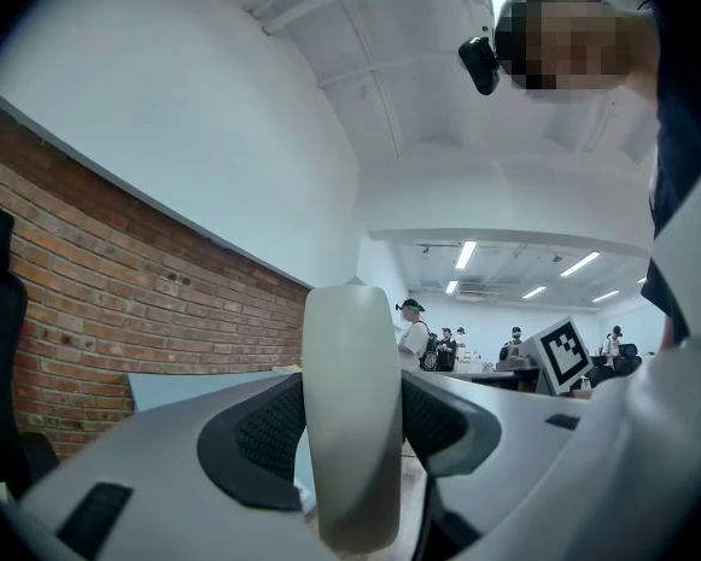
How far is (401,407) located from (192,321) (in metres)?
0.98

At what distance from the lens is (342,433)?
2.73 inches

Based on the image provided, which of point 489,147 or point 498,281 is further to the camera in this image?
point 498,281

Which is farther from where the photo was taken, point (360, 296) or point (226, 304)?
point (226, 304)

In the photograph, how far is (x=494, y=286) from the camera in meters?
5.08

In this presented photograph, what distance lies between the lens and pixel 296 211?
1140 millimetres

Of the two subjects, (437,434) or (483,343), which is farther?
(483,343)

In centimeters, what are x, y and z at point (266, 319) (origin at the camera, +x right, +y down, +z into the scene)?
(-55.4, 25.3, 111.6)

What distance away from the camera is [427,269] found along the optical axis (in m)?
4.81

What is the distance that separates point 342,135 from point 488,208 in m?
1.59

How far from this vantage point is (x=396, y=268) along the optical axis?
439.4 cm

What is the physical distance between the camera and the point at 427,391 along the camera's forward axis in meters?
0.06

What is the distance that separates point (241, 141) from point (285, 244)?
24.35 inches

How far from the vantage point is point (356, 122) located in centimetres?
154.5

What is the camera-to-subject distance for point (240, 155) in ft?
2.35

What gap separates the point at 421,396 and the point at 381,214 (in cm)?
188.0

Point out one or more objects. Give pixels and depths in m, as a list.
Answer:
- handset [349,424]: 0.070 m

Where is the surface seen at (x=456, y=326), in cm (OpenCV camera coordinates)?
(344.2, 147.5, 534.9)
